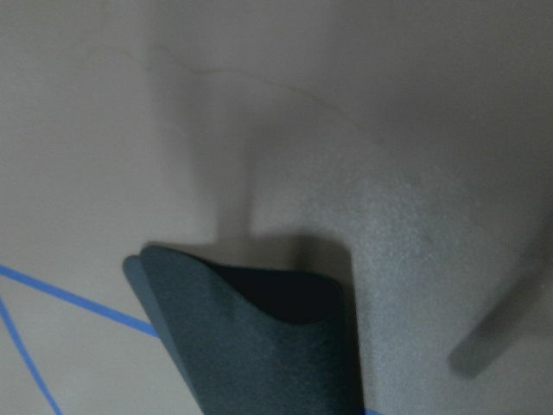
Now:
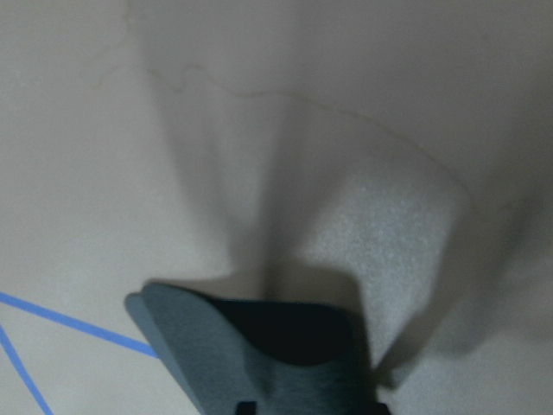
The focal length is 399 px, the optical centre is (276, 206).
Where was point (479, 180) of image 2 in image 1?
[405, 148]
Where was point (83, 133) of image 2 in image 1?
[71, 110]
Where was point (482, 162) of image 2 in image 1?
[406, 131]
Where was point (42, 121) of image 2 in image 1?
[37, 99]
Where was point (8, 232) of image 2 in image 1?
[10, 206]
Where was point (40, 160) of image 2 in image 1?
[36, 136]
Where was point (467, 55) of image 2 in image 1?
[381, 34]
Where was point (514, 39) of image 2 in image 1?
[418, 18]
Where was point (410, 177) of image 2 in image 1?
[347, 147]
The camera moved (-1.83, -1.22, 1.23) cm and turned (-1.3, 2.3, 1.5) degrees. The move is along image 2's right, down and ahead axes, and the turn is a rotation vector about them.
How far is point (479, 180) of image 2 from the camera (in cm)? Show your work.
In image 1: (405, 148)
Lens distortion: small
Without the rotation = (405, 148) rotated by (1.3, -2.3, -1.5) degrees = (386, 136)
Parallax in x = 386 − 479 = -93 px
Pixels from centre = 386 − 276 = 110 px
Depth = (focal length × move right − pixels from centre × move ahead) ÷ parallax = (399 × (-1.83) − 110 × 1.23) ÷ (-93) = (-730.17 − 135.3) ÷ (-93) = -865.47 ÷ (-93) = 9.3 cm
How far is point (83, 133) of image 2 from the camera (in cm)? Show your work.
In image 1: (71, 110)
Lens distortion: small
Without the rotation = (71, 110) rotated by (1.3, -2.3, -1.5) degrees = (46, 104)
Parallax in x = 46 − 83 = -37 px
Pixels from centre = 46 − 276 = -230 px
Depth = (focal length × move right − pixels from centre × move ahead) ÷ parallax = (399 × (-1.83) − (-230) × 1.23) ÷ (-37) = (-730.17 − (-282.9)) ÷ (-37) = -447.27 ÷ (-37) = 12.1 cm
